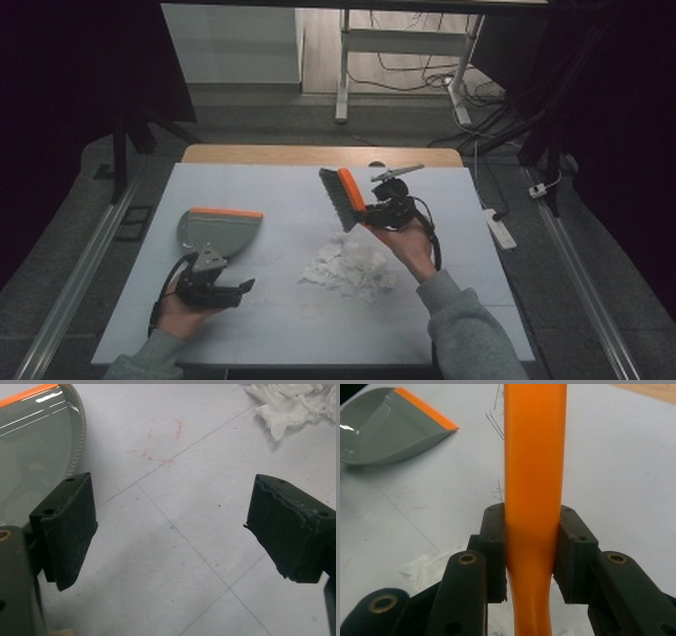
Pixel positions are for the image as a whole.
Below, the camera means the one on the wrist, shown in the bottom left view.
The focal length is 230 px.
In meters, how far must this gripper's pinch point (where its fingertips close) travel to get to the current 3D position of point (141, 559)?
0.050

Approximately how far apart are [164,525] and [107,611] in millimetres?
61

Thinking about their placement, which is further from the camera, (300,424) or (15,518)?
(300,424)

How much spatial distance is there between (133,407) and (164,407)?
26mm

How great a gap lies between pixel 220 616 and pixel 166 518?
0.066 meters

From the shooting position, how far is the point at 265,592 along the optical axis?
135 mm

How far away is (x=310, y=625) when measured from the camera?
0.128m

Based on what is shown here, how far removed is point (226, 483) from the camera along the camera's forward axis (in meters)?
0.166

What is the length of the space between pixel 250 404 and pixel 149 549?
0.510 feet

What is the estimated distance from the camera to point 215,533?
0.149m

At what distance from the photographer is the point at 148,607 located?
0.128m

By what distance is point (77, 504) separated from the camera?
8.7 cm

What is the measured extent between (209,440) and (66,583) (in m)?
0.149

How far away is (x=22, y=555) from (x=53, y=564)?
0.045 feet

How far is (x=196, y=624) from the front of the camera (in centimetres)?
12.5

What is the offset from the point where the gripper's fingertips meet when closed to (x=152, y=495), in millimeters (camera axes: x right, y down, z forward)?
(-11, -5, 51)

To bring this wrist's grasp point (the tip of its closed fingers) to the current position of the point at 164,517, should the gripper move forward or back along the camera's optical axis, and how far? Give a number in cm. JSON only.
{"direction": "forward", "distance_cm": 4.5}

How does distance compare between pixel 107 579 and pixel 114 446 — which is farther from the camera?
pixel 114 446

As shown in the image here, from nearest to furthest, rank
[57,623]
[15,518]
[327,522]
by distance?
[327,522], [57,623], [15,518]

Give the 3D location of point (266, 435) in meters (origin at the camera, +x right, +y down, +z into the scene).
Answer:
(0.079, -0.060, 0.186)

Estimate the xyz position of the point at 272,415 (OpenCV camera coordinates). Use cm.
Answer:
(8.5, -7.7, 18.9)

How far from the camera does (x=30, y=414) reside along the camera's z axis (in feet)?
0.605

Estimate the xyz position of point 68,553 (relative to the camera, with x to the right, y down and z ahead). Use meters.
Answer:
(-0.035, 0.015, 0.079)

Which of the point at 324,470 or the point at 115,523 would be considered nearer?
the point at 115,523

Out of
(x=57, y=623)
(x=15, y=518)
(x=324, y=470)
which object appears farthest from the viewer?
(x=324, y=470)

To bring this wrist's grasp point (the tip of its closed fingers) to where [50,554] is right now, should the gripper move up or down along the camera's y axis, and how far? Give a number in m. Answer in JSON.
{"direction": "down", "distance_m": 0.020}

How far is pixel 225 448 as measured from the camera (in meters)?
0.180
